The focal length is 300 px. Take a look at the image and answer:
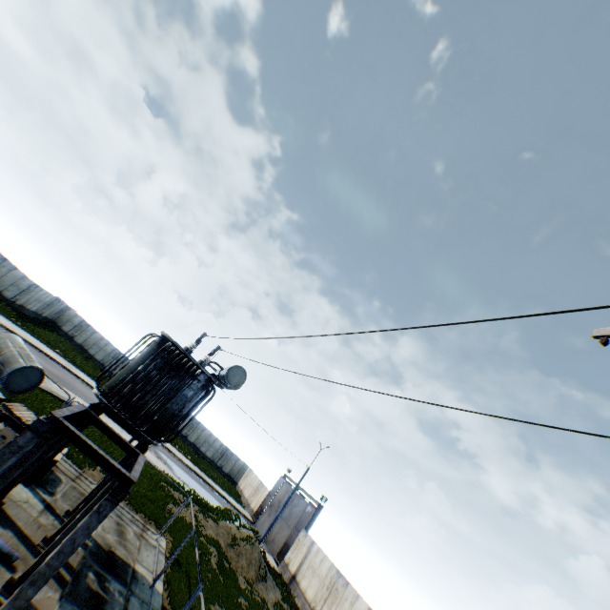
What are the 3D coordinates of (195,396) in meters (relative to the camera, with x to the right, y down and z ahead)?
(-3.96, 3.31, 11.08)

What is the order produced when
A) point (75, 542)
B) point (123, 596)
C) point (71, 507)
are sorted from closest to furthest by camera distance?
point (75, 542) < point (123, 596) < point (71, 507)

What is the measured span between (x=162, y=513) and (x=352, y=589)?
44.7 ft

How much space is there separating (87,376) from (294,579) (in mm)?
28552

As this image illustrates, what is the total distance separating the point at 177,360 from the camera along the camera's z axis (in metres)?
10.5

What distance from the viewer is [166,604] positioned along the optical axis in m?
11.4

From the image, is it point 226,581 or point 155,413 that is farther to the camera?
point 226,581

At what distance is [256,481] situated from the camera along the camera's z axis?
42.9 metres

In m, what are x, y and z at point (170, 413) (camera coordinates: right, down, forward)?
(-4.66, 3.74, 10.55)

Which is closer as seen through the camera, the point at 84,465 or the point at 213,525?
the point at 84,465

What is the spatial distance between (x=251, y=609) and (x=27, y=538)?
12927mm

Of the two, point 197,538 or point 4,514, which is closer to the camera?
point 4,514

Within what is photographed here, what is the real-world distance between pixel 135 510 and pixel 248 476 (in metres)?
34.8

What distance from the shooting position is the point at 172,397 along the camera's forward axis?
33.4ft

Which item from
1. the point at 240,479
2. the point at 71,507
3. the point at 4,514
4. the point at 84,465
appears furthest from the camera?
the point at 240,479

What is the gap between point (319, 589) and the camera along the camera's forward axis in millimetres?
22094

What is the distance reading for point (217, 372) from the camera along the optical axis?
13.8 m

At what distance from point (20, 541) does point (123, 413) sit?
403 centimetres

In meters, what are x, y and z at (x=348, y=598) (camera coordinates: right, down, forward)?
(2.84, 19.20, 19.98)

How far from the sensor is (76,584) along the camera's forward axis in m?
8.78

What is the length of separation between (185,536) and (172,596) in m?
5.24

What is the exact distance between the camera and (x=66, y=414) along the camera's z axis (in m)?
6.96

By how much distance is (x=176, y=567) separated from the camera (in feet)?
45.3
